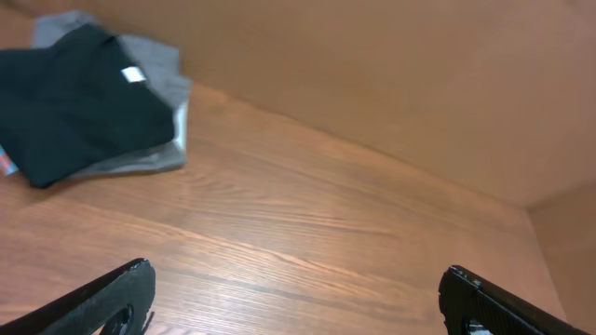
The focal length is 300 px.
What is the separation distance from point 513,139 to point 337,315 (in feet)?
2.135

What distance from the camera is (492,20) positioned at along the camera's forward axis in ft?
1.812

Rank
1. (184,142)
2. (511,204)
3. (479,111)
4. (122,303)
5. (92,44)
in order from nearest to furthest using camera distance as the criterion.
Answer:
(122,303), (92,44), (184,142), (479,111), (511,204)

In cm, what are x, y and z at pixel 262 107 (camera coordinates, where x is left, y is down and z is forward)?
(9.8, -16.0, 79.8)

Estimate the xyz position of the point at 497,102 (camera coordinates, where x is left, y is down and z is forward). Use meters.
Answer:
(-0.468, -0.154, 0.707)

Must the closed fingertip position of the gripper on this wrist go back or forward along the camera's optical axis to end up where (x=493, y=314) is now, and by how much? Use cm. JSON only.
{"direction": "back", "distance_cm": 2.5}

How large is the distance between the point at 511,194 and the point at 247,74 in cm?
95.0

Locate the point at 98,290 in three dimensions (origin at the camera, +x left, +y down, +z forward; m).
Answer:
(0.047, 0.029, 0.070)

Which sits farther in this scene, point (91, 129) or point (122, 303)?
point (91, 129)

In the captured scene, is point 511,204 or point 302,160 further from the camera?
point 511,204

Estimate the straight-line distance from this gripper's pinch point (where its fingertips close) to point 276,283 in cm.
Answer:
53.0

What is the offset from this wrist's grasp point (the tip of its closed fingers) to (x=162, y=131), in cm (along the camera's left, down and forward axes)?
(24.2, -9.9, 44.0)

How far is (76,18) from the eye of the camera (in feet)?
1.877

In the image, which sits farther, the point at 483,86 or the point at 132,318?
the point at 483,86

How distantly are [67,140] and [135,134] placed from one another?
0.094 metres

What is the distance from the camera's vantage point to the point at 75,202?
1.685ft

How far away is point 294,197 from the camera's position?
0.703 meters

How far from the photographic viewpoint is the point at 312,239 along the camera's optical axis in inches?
26.31

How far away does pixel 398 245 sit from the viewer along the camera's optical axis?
761mm

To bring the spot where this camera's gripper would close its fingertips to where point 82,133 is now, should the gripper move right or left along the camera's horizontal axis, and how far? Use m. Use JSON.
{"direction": "left", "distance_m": 0.336}

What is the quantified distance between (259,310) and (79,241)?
324mm

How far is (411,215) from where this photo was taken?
83.3cm

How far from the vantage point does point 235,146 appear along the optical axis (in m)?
0.705

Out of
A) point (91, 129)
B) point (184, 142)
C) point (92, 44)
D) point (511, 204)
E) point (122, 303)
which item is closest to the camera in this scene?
point (122, 303)

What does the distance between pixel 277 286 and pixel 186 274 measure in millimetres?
172

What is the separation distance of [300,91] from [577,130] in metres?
0.703

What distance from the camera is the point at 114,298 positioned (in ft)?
0.245
